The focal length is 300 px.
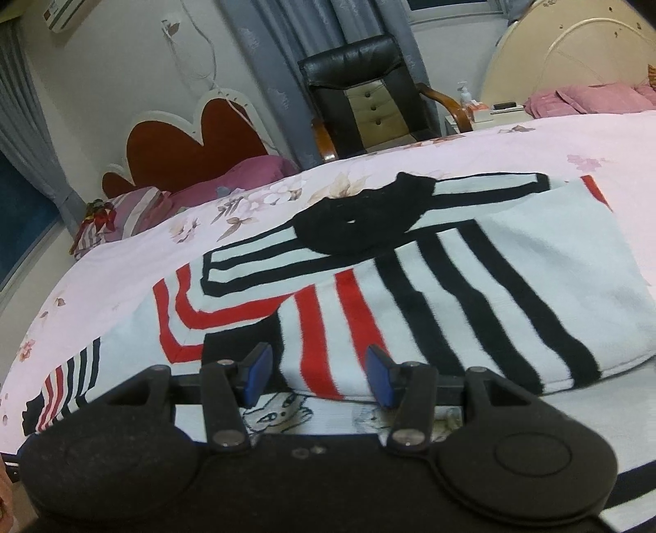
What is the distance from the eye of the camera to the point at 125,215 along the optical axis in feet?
4.444

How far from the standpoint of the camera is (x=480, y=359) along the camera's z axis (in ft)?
0.492

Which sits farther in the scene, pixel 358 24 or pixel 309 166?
pixel 309 166

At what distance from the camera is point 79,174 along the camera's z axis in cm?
158.8

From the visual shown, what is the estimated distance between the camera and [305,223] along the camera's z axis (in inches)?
12.67

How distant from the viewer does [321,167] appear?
40.9 centimetres

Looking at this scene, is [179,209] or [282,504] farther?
[179,209]

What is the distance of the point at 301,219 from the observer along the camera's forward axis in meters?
0.330

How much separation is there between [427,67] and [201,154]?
1.282 metres

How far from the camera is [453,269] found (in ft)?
0.665

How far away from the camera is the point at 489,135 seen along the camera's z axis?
31.6cm

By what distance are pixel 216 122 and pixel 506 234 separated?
1.616 metres

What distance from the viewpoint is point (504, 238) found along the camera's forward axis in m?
0.201

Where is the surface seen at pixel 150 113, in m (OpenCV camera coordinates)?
(-1.002, -0.959, 1.407)

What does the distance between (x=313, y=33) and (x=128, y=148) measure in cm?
132.0

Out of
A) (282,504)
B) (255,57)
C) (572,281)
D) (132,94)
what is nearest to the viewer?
(282,504)

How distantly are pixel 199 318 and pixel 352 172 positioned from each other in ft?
0.807

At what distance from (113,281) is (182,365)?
0.329m

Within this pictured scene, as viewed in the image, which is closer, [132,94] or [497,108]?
[497,108]

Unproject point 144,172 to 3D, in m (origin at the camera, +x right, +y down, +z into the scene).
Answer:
(-1.131, -0.668, 1.644)

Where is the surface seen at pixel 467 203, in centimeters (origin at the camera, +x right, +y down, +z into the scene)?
(12.9, -6.5, 24.6)

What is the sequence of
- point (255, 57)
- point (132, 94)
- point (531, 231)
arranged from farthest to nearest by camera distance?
point (132, 94) > point (255, 57) > point (531, 231)

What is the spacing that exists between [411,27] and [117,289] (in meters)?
1.523
